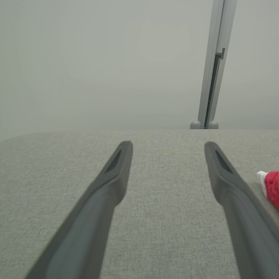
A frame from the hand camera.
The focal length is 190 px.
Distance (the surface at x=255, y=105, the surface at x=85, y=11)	647 mm
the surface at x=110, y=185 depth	77 mm
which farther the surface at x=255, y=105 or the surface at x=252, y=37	The surface at x=255, y=105
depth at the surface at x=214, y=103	663 mm
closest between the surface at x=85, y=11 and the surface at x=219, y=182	The surface at x=219, y=182
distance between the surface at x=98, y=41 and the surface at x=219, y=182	640 mm
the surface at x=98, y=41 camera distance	604 mm
